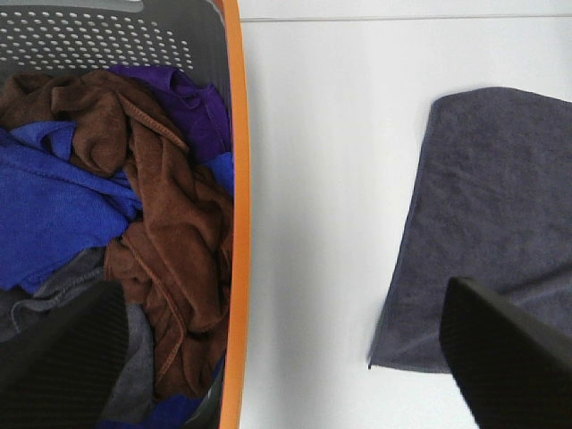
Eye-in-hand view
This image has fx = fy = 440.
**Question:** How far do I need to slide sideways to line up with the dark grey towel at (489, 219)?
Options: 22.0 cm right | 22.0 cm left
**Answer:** 22.0 cm right

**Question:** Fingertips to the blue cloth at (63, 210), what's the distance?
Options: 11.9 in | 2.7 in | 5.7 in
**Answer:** 11.9 in

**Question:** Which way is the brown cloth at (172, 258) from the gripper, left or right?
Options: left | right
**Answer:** left

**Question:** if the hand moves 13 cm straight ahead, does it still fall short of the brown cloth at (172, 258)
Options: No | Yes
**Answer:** Yes

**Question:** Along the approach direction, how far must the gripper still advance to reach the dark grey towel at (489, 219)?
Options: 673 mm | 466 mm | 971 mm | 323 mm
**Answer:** 323 mm

